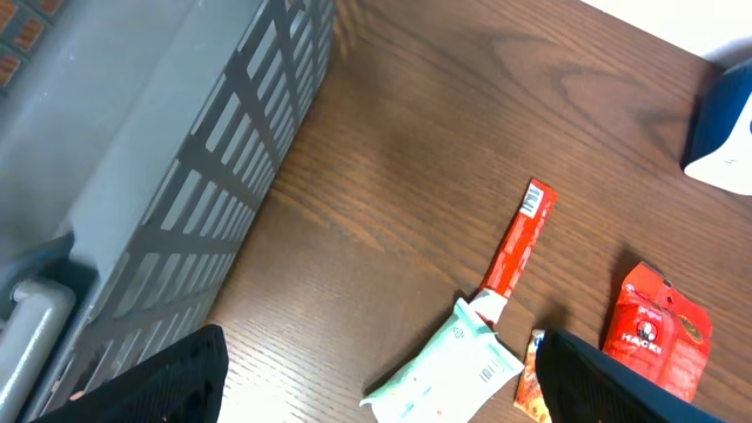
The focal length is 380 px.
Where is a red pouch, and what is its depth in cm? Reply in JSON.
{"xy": [662, 328], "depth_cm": 33.7}
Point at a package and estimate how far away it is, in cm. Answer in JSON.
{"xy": [529, 400], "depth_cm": 34.2}
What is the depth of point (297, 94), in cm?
26.2
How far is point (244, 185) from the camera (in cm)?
23.4
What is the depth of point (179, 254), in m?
0.175
